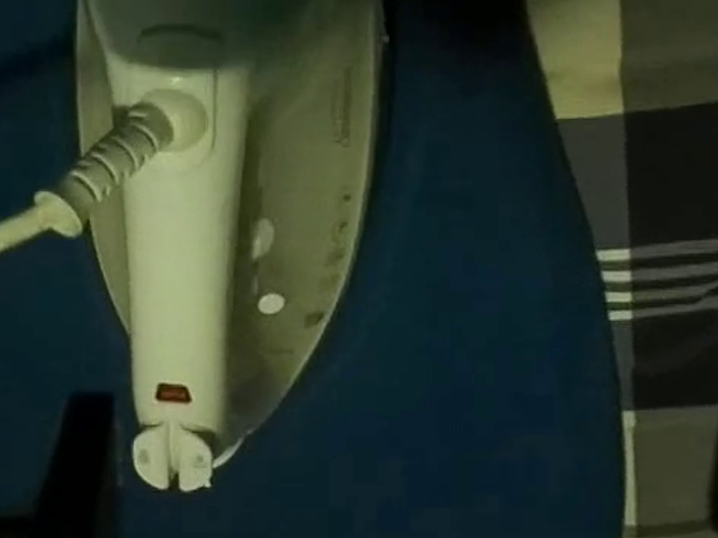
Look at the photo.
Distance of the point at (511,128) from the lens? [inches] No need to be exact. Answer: 17 inches.
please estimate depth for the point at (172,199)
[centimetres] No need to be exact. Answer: 30 centimetres.
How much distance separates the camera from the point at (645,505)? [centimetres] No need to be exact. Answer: 55 centimetres.
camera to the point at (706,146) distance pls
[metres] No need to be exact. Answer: 0.45 metres.
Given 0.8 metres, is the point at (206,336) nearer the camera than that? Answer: Yes.
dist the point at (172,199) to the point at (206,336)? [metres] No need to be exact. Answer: 0.05 metres.
